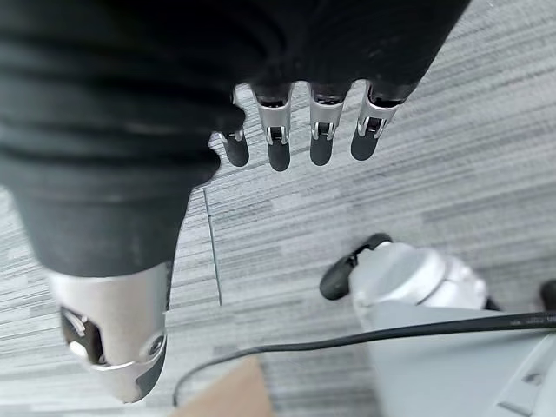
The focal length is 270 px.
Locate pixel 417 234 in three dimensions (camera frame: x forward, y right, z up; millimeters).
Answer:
(575, 321, -26)

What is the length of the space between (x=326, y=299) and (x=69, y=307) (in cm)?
58.6

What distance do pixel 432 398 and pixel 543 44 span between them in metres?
0.766

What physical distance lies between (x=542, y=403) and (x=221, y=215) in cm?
65.2

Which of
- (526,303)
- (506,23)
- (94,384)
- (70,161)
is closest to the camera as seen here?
(70,161)

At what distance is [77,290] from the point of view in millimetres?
81

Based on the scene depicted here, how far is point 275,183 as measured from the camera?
682 mm

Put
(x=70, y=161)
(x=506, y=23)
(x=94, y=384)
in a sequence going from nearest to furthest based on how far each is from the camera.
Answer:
(x=70, y=161), (x=506, y=23), (x=94, y=384)

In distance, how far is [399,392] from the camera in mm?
173

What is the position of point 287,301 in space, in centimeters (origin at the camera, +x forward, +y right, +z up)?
(64.1, 5.3, -18.8)

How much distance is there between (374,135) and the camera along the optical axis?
0.154 metres

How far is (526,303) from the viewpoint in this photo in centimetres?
50.3

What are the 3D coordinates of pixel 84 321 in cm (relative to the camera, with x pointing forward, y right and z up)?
(9.0, -5.9, -3.3)

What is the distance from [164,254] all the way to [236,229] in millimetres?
626

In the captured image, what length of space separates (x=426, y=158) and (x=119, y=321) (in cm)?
65.3

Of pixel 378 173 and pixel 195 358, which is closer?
pixel 378 173

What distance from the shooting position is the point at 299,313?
630 mm

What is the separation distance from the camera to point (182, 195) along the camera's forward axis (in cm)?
6.0

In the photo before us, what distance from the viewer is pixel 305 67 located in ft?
0.240

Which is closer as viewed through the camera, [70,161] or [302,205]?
[70,161]

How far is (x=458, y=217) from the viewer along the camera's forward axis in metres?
0.554

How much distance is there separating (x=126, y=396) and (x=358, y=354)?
0.564 m
